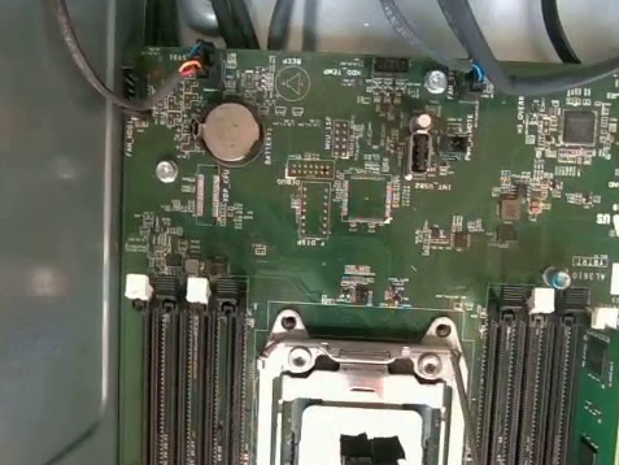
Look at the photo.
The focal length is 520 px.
What is the depth value of the spot at (550, 381)?
The spot at (550, 381) sits about 180 mm away.
What is the depth value of the spot at (339, 166)?
The spot at (339, 166) sits about 188 mm away.
What is the depth value of the spot at (557, 379)?
The spot at (557, 379) sits about 179 mm away.
What is the depth value of the spot at (286, 392)?
The spot at (286, 392) sits about 184 mm away.
What is the depth value of the spot at (70, 165)?
The spot at (70, 165) sits about 166 mm away.
What is the depth value of the spot at (205, 379)?
The spot at (205, 379) sits about 191 mm away.
Work out how far the spot at (600, 398) is from the camera's viewpoint.
160 mm or so.
What's the straight distance from the spot at (205, 379) over to the spot at (286, 392)?
approx 31 mm
